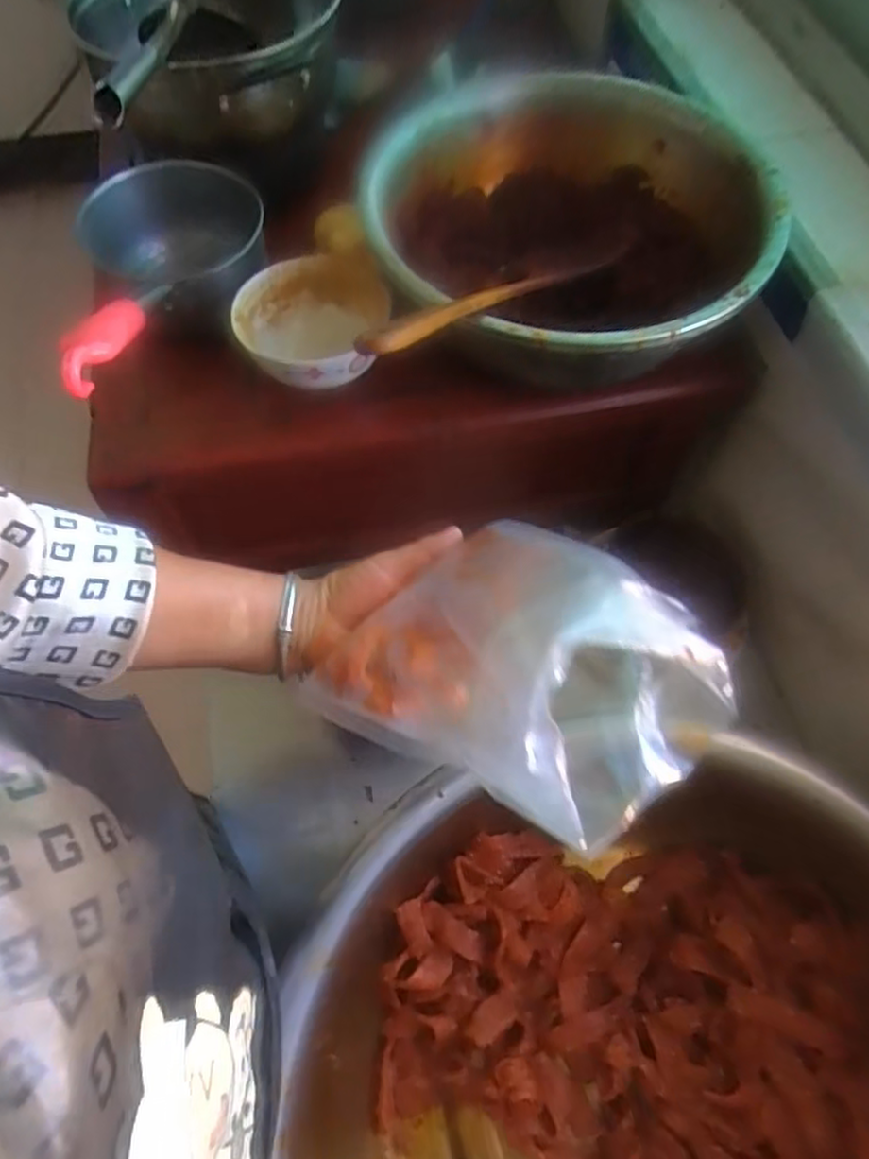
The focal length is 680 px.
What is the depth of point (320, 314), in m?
0.569
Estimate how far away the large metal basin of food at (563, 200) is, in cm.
60.2
